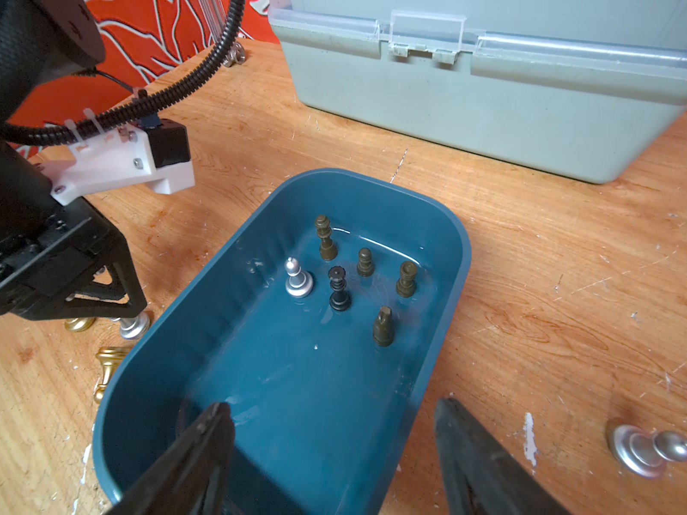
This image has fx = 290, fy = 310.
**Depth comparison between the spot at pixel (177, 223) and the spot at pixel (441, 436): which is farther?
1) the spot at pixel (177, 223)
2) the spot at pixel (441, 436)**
1

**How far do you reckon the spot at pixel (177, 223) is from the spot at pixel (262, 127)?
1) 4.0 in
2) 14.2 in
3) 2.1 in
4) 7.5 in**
4

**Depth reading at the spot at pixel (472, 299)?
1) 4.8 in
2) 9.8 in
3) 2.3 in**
2

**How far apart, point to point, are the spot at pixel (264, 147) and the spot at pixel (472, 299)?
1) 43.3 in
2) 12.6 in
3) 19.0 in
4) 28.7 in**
2

